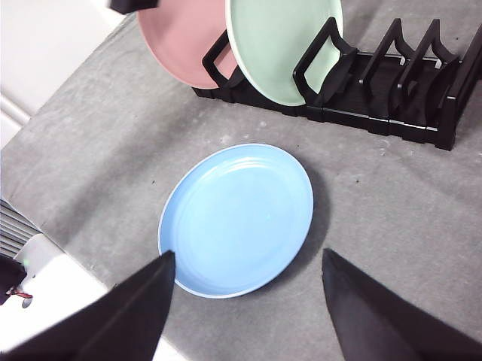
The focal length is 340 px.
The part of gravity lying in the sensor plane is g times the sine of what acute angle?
41°.
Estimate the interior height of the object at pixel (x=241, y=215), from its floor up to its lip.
20 millimeters.
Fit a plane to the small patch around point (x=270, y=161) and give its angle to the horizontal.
40°.
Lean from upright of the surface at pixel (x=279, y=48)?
18°.
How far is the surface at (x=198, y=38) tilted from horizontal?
66°.
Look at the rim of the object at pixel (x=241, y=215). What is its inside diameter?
188 millimeters.
